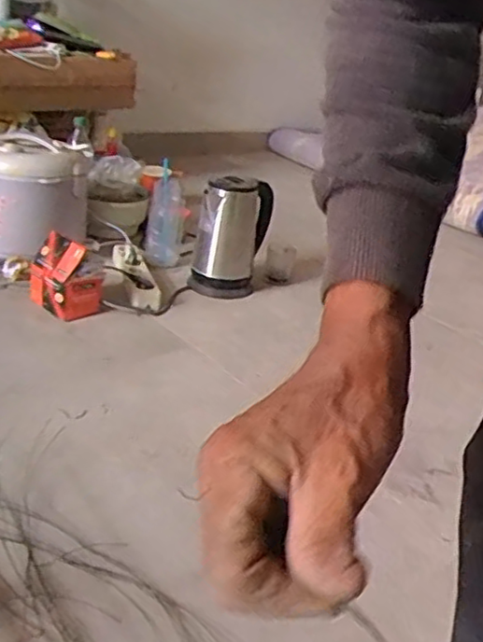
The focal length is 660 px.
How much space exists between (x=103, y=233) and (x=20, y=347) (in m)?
0.517

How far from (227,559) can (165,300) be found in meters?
1.149

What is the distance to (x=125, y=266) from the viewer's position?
1433 millimetres

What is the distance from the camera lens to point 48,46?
68.03 inches

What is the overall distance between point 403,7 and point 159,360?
0.892 meters

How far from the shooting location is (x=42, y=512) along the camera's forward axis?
804mm

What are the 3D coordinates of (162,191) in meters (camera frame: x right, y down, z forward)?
(-0.183, -0.297, 1.503)

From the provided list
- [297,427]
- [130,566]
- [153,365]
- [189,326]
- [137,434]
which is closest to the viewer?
[297,427]

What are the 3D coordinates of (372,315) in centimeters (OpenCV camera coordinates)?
(5.8, -0.2, 29.4)

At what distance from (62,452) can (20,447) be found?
5.5 centimetres

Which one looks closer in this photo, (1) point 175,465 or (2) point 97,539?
(2) point 97,539

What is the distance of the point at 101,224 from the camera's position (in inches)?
61.34

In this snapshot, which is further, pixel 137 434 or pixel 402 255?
pixel 137 434

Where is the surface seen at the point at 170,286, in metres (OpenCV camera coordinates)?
(-0.154, -0.074, 1.430)

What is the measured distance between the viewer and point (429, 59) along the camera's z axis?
32.4 centimetres

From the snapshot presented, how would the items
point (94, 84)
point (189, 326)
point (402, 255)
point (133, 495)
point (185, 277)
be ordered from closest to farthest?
point (402, 255) < point (133, 495) < point (189, 326) < point (185, 277) < point (94, 84)

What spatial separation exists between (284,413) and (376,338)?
0.056 metres

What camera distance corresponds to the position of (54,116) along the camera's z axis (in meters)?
1.790

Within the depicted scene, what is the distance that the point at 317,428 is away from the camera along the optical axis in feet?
0.867

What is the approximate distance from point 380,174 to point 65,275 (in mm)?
1000

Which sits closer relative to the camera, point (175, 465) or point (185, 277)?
point (175, 465)

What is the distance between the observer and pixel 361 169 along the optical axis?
31.5cm

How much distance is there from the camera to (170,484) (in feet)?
2.916
